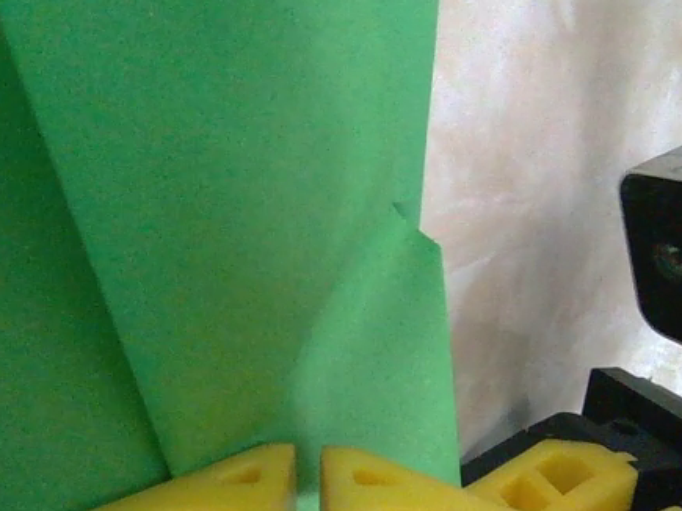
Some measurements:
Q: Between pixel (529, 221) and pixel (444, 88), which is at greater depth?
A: pixel (529, 221)
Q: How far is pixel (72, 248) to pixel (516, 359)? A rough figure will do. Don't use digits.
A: twelve centimetres
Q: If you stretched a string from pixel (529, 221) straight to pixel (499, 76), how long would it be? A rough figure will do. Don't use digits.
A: four centimetres
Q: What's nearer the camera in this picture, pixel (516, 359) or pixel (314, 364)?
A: pixel (314, 364)
